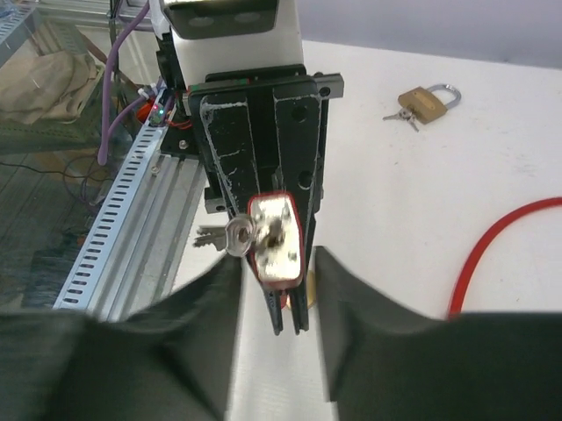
Where along the depth axis is the spot at (199, 142), counting from the camera?
A) 35 inches
B) 12 inches
C) 20 inches
D) 7 inches
Answer: D)
For this image, is the spot at (227, 53) less than 12 inches away from the camera?
A) Yes
B) No
Answer: A)
camera-to-spot at (21, 228) minus camera-to-spot at (502, 215)?
A) 26 inches
B) 12 inches
C) 57 inches
Answer: A)
Say the depth of the spot at (538, 218).
A) 5 inches
B) 10 inches
C) 34 inches
D) 18 inches
Answer: D)
How far off is the spot at (362, 247) from whoever took this picture?
A) 26 inches
B) 39 inches
C) 17 inches
Answer: C)
Camera distance of the spot at (354, 52)?
A) 26 inches
B) 66 inches
C) 41 inches
D) 16 inches
Answer: A)
